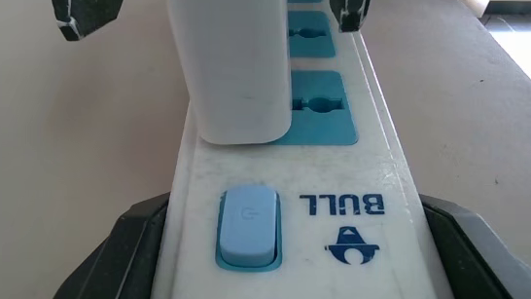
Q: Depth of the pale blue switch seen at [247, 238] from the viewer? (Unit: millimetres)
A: 75 millimetres
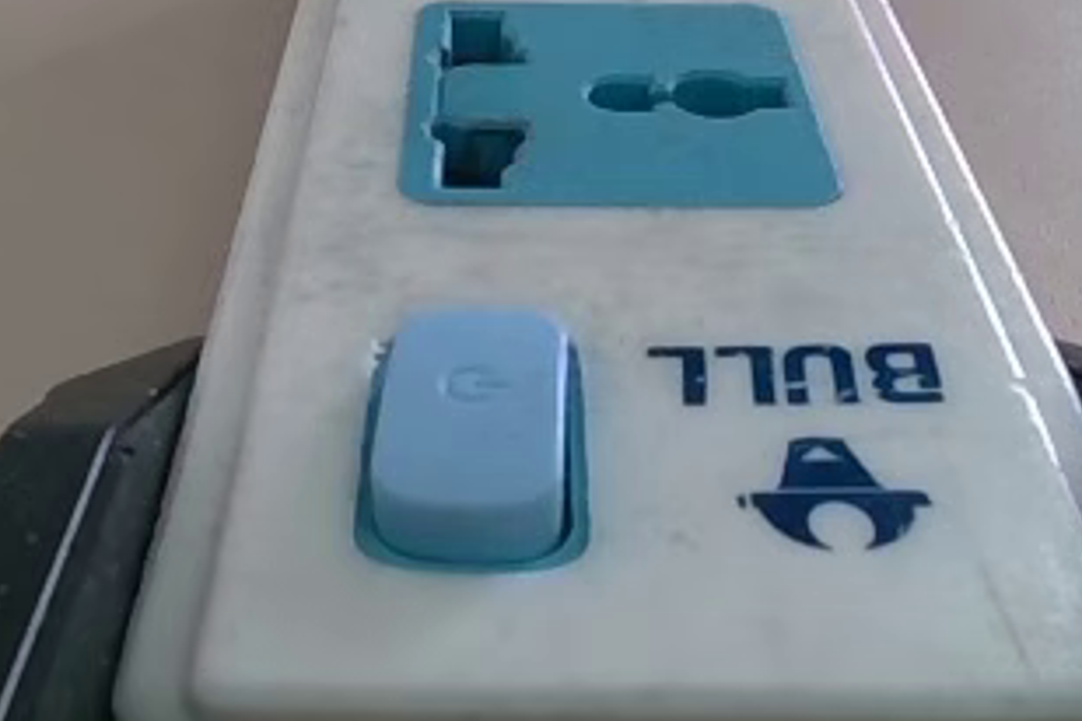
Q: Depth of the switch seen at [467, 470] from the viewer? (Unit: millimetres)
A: 74 millimetres
